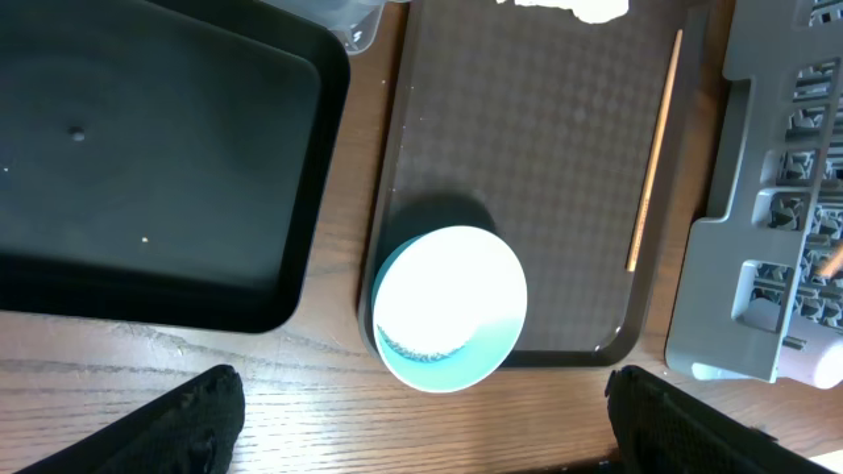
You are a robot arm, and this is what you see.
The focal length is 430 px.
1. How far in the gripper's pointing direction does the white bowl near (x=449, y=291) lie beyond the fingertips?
210 millimetres or so.
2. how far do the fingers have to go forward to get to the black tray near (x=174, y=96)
The black tray near (x=174, y=96): 193 millimetres.
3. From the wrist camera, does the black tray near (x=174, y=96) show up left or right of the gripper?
Going by the photo, left.
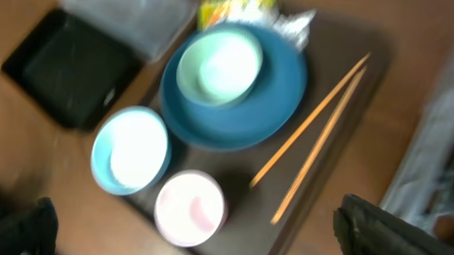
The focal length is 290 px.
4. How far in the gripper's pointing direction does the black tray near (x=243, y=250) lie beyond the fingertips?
190 millimetres or so.
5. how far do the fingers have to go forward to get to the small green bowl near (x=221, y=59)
The small green bowl near (x=221, y=59): 388 millimetres.
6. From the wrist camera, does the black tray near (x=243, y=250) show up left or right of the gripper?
Going by the photo, right.
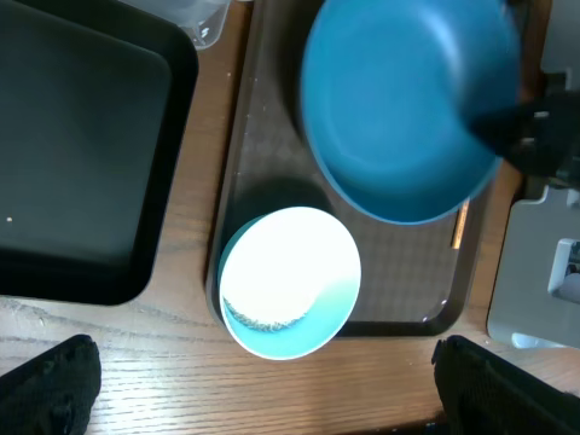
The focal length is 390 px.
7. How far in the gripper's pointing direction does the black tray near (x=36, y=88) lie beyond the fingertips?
193 millimetres or so.
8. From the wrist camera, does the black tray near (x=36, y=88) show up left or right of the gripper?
Going by the photo, left.
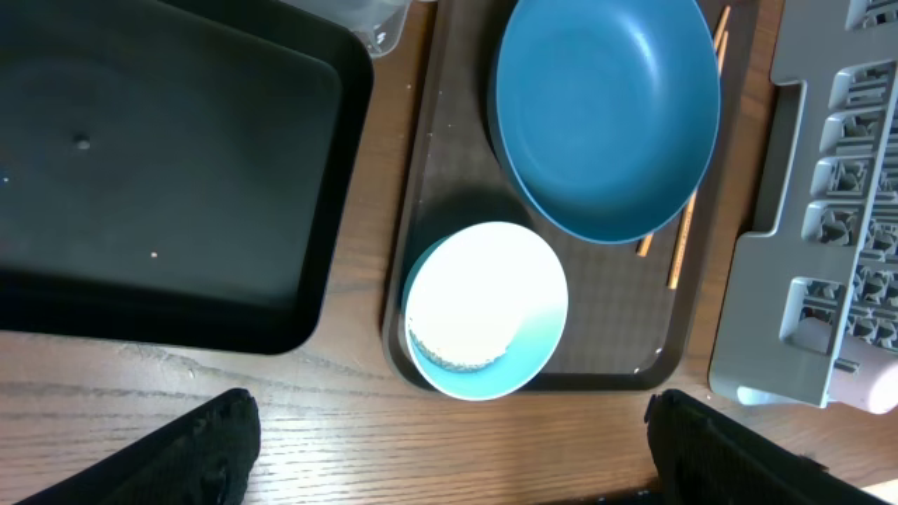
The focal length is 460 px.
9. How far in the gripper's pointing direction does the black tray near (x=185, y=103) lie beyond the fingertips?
193 millimetres or so.
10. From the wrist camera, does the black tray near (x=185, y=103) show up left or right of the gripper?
Going by the photo, left.
